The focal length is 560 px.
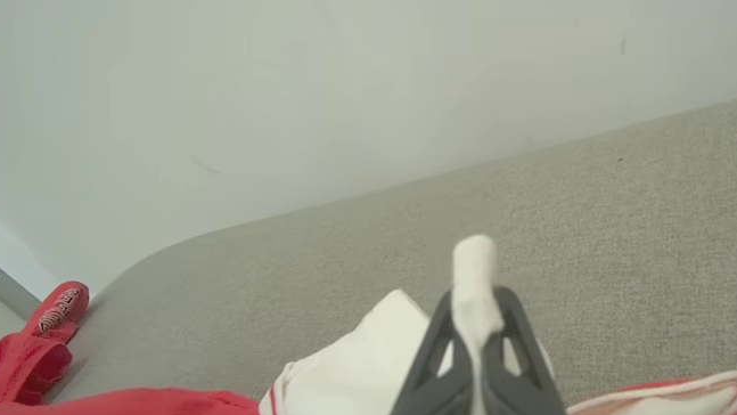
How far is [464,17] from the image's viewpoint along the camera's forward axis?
0.498 metres

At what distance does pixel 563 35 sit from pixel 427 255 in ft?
0.870

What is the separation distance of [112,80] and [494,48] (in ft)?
1.578

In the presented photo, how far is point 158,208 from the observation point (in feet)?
2.927

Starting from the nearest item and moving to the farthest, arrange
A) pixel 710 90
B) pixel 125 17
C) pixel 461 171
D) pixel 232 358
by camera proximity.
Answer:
1. pixel 232 358
2. pixel 461 171
3. pixel 710 90
4. pixel 125 17

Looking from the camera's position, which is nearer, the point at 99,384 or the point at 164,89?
the point at 99,384

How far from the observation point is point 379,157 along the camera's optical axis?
64.7cm

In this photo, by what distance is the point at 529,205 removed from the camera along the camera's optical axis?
306 millimetres

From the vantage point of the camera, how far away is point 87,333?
511 mm

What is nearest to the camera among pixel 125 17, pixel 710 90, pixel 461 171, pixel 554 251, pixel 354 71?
pixel 554 251

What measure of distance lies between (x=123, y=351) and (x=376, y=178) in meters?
0.325

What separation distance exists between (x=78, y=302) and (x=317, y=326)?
14.20 inches

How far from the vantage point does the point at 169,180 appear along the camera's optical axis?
836 mm

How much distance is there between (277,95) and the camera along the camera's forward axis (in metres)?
0.655

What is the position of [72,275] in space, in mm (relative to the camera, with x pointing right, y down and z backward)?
(-523, 125, -1142)

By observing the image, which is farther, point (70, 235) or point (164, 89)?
point (70, 235)

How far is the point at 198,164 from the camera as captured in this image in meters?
0.790

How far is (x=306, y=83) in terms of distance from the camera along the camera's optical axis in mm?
626

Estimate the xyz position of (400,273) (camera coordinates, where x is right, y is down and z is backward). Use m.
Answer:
(0.018, 0.036, -0.316)

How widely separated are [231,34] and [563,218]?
1.500 ft

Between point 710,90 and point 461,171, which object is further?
point 710,90

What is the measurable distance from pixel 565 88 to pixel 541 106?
0.031m

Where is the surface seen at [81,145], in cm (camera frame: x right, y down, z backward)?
(-38.0, -8.3, -86.6)
